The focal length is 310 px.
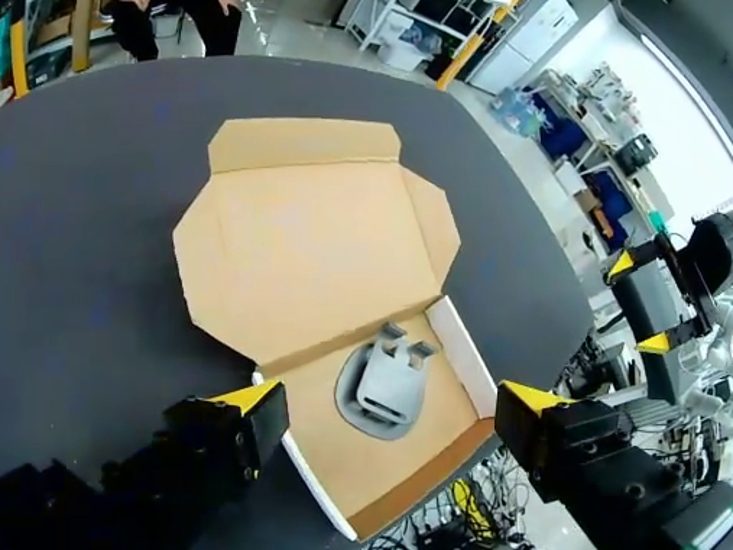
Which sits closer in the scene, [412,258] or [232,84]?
[412,258]

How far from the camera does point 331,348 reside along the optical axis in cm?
24.8

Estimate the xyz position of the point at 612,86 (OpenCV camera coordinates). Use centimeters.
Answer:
(348.2, -279.2, 268.6)

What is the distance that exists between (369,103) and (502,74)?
4.021 meters

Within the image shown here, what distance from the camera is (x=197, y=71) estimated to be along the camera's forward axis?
0.349 m

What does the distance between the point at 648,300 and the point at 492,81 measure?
3.695m

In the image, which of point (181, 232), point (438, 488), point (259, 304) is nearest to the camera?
point (181, 232)

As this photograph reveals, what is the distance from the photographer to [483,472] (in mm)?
1017

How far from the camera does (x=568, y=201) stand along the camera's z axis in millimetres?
2989

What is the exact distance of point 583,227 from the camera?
1.889m

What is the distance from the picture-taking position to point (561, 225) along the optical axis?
8.326 ft

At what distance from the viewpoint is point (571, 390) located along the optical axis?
1374 mm

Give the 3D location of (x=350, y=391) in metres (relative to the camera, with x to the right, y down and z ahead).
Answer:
(-0.015, 0.100, 0.251)

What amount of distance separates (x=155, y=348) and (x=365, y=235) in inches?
7.98

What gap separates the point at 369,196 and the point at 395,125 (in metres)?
0.289

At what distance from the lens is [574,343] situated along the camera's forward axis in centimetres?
43.9

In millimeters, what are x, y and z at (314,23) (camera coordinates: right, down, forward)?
(-628, -2671, 2417)

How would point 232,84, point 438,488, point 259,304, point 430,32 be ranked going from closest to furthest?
point 259,304 < point 438,488 < point 232,84 < point 430,32

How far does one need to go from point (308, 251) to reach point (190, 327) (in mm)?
119

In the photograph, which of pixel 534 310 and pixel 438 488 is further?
pixel 534 310

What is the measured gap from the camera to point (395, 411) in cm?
24.2

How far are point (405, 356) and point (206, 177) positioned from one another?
10.82 inches

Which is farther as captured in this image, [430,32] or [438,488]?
[430,32]
